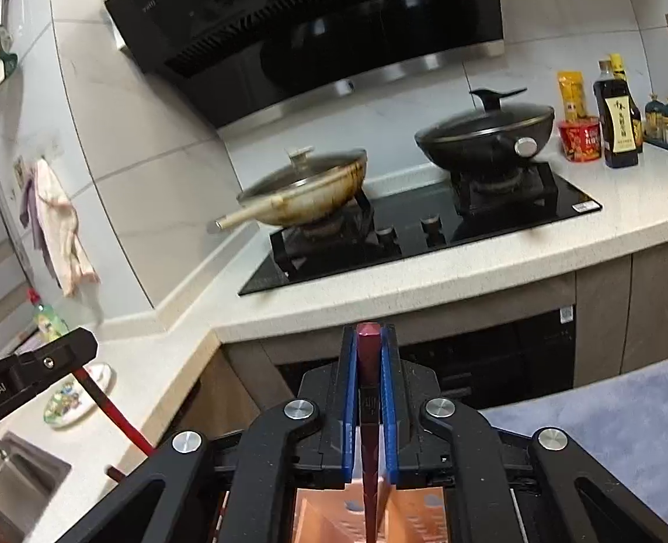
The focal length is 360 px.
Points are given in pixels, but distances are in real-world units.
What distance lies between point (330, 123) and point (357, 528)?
40.23 inches

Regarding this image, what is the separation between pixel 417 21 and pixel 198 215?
30.55 inches

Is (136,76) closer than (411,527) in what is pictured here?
No

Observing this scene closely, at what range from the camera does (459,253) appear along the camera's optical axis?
59.4 centimetres

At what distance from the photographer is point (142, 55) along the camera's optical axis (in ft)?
2.273

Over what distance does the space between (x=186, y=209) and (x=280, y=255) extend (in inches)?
11.67

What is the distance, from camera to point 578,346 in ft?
1.861

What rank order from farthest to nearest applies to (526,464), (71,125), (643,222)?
1. (71,125)
2. (643,222)
3. (526,464)

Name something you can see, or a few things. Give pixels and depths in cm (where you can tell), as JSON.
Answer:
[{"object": "blue-grey towel", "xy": [660, 441]}, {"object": "dark sauce bottle", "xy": [618, 120], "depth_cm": 59.1}]

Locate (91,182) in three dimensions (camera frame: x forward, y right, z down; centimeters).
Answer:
(60.5, -50.2, -17.0)

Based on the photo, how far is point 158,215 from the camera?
785mm

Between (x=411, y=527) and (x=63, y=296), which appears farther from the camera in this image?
(x=63, y=296)

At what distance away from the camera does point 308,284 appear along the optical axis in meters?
0.702

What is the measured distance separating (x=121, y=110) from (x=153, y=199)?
9.11 inches

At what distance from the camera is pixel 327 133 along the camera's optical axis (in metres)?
1.043

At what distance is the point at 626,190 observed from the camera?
1.807ft

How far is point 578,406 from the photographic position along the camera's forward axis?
12.11 inches

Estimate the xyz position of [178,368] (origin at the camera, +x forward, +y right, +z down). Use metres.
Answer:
(0.580, -0.275, 0.171)
